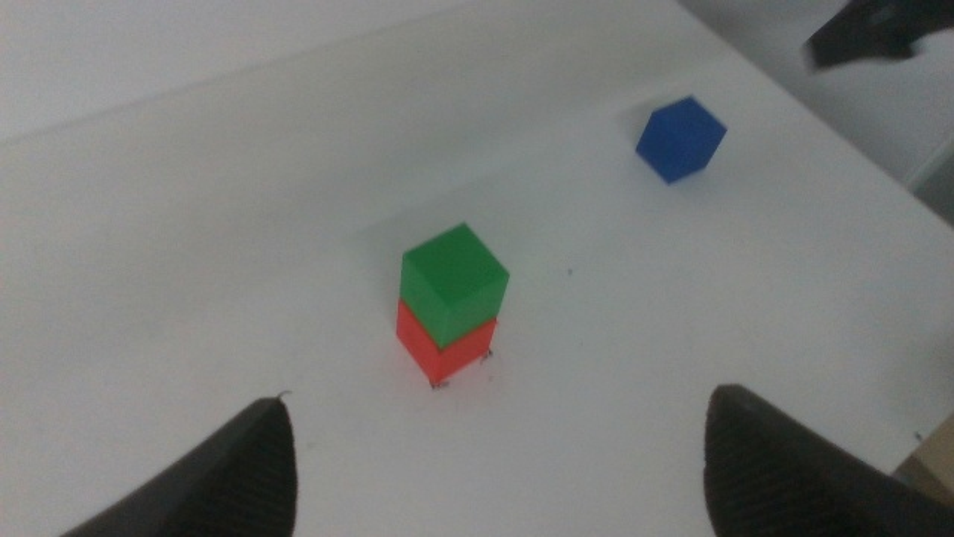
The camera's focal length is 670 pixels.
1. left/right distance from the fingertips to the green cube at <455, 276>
left 1.7cm
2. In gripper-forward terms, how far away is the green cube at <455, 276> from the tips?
roughly 29.1cm
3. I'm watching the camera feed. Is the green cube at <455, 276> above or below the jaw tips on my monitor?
above
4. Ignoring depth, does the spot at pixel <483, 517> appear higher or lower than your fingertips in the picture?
lower
